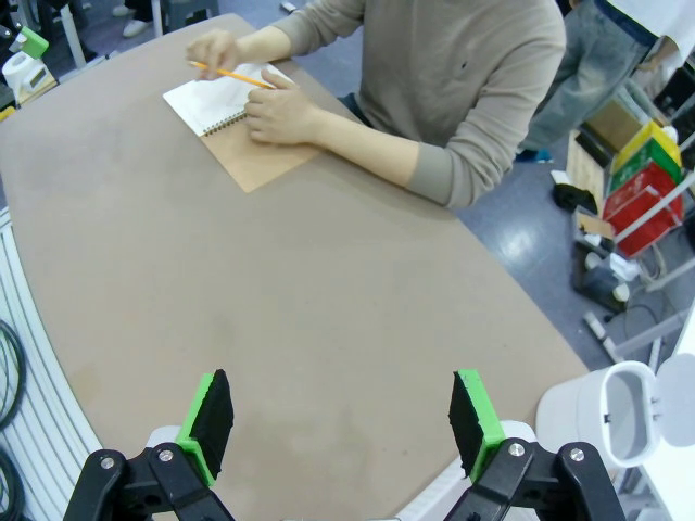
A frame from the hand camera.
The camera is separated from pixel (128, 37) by 77.6 inches.
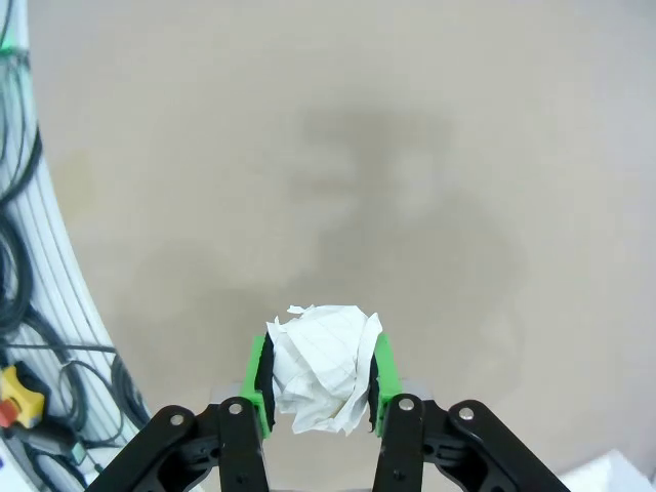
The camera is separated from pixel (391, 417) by 3.7 inches.
